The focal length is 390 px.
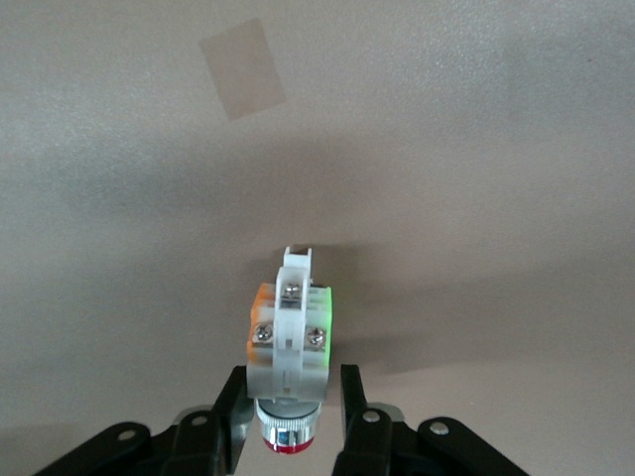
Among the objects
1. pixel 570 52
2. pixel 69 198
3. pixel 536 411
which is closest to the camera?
pixel 570 52

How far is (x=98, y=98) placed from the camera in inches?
5.66

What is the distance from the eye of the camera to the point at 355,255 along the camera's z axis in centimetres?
16.0

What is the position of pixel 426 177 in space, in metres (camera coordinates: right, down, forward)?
(0.041, -0.025, 0.149)

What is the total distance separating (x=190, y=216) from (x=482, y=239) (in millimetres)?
119

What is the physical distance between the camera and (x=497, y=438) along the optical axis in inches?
7.41

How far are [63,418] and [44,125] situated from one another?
5.73 inches

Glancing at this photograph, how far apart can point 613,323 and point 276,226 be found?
0.498 ft

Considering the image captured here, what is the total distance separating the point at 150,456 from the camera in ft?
0.35

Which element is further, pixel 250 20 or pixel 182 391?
pixel 182 391

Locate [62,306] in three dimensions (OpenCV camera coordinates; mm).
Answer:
(-118, 29, 173)

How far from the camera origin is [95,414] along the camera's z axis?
0.633ft

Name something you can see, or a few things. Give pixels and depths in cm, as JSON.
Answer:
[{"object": "red cap", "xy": [289, 448], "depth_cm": 15.6}]

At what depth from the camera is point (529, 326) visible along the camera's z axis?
16.8 centimetres

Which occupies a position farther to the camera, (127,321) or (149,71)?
(127,321)

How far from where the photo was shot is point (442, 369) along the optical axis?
17.6 cm

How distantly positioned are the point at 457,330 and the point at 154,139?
0.15m

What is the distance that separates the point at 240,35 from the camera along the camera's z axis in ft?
0.44
